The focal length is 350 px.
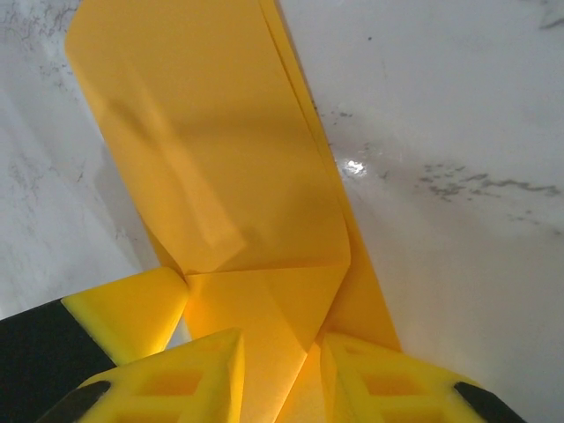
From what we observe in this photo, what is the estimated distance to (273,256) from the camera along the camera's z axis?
0.098 metres

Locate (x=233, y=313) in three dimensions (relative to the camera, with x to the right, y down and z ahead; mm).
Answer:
(-17, 34, 120)

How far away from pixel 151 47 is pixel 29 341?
96mm

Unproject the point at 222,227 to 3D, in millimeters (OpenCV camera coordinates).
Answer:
(-19, 4, 110)

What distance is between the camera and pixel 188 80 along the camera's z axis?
0.326 feet

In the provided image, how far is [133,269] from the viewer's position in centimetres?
17.1

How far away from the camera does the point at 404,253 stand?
71mm

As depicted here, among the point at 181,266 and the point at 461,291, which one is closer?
the point at 461,291

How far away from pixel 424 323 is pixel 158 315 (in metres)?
0.087

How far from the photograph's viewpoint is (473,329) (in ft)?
0.218

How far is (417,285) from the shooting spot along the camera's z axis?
7.2cm

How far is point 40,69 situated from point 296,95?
164 mm

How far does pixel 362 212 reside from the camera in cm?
7.5

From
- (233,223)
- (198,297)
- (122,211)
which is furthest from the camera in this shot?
(122,211)

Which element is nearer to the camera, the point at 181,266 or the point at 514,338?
the point at 514,338

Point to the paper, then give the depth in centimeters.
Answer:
(221, 159), 10.0 centimeters

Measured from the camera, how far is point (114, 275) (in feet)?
0.632

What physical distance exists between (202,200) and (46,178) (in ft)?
0.555
